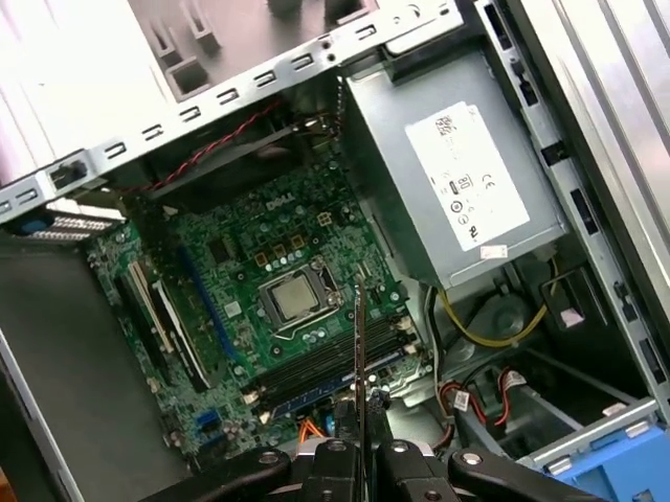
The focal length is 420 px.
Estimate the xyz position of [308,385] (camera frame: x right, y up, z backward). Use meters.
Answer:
(-0.023, -0.115, -0.372)

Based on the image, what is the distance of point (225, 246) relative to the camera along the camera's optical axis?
37.6cm

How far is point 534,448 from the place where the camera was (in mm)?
362

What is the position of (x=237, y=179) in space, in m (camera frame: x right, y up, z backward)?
(-0.067, 0.054, -0.288)

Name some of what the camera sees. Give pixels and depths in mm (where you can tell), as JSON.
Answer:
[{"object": "processor socket", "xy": [295, 298], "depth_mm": 371}, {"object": "ram", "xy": [358, 335]}, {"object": "power supply", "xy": [461, 168], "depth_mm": 235}]

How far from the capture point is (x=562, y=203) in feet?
0.75

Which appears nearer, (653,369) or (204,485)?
(204,485)

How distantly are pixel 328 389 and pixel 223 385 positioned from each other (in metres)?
0.10

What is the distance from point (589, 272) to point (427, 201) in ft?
0.33

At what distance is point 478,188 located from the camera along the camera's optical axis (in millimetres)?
235

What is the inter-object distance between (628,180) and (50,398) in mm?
365

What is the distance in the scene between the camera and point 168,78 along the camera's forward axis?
346 millimetres

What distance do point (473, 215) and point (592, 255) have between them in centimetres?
6.7

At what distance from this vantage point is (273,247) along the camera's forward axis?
375 millimetres

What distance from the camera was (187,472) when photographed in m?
0.37

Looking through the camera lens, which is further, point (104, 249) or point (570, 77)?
point (104, 249)

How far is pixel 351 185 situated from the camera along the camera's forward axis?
0.38m

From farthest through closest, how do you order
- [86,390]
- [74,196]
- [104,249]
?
[104,249]
[86,390]
[74,196]
